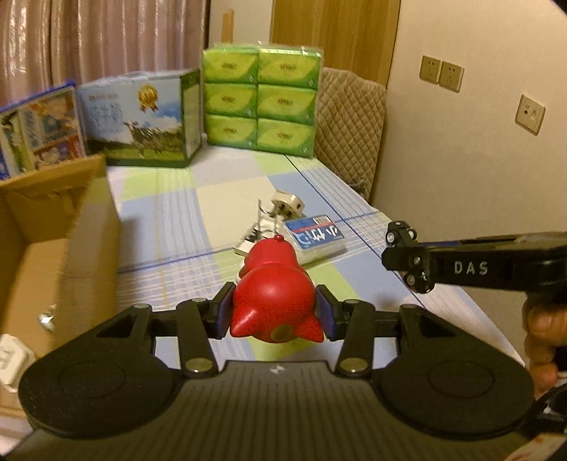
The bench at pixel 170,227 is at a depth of 0.388 m.
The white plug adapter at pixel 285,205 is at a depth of 0.406 m.
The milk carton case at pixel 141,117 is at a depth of 0.455 m.
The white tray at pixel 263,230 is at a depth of 0.399 m.
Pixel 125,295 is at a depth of 0.282 m.
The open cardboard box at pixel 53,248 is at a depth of 0.312 m.
